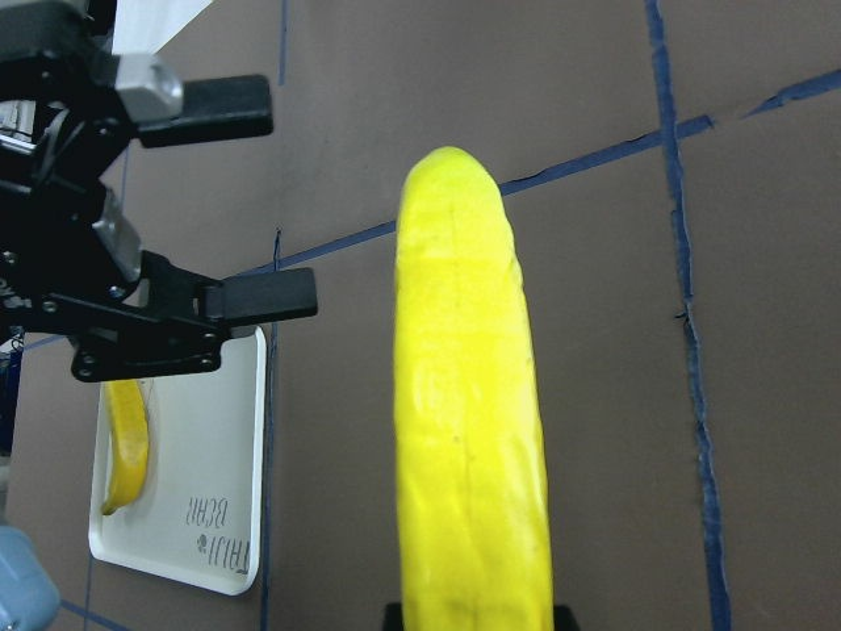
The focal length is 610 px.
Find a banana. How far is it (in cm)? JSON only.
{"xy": [471, 467], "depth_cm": 11.5}
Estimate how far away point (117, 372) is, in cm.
32.0
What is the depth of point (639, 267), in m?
0.368
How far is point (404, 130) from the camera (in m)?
0.525
